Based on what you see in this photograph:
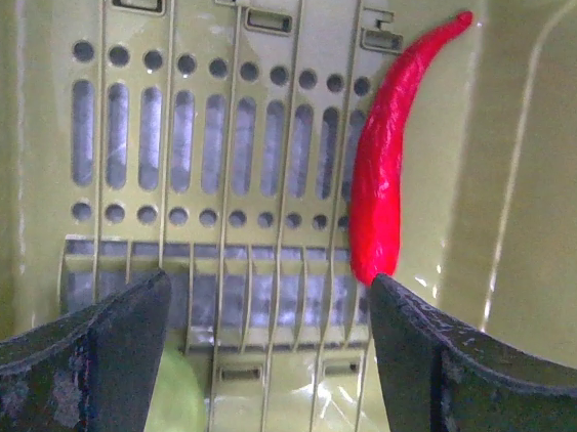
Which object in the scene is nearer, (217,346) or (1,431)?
(1,431)

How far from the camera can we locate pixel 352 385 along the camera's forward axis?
0.915 feet

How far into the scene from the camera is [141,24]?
21.4 centimetres

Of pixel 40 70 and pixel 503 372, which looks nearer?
pixel 503 372

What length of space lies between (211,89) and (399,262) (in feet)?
0.489

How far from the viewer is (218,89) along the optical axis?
229 mm

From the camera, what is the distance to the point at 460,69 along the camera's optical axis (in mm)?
258

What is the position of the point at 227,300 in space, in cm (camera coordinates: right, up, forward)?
(-3.5, -4.8, 24.9)

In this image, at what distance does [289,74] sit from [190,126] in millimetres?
59

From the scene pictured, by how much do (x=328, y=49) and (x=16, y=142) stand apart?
161 millimetres

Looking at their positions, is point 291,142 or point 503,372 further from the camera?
point 291,142

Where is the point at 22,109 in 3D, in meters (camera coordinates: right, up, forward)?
(-0.124, 0.050, 0.205)

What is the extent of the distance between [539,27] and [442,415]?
217 mm

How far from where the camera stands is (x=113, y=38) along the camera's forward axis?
0.212 meters

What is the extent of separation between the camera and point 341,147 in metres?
0.250

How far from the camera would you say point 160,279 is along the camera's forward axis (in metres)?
0.137

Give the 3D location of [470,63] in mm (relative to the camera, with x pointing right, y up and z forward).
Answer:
(106, 88, 259)

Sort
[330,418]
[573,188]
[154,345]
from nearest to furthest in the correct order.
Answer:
[154,345] → [573,188] → [330,418]

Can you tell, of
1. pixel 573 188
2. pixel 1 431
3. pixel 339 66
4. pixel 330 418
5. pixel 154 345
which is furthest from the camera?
pixel 330 418

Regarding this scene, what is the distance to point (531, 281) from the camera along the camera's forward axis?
221mm

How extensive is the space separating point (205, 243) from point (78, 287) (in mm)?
69

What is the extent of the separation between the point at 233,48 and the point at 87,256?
130 mm

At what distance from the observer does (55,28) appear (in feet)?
0.670
